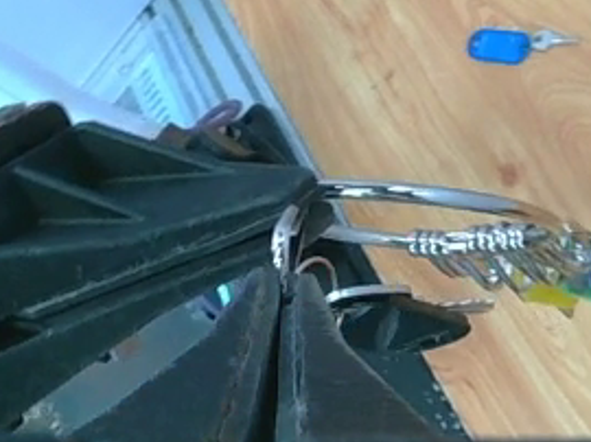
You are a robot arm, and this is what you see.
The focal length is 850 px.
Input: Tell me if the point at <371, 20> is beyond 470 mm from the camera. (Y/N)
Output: Y
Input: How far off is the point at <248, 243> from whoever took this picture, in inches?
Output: 7.3 in
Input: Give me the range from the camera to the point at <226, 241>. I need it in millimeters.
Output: 182 mm
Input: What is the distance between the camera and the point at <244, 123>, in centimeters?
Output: 70.2 cm
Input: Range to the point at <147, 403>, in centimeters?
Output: 9.0 cm
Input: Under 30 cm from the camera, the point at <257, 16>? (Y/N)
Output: N
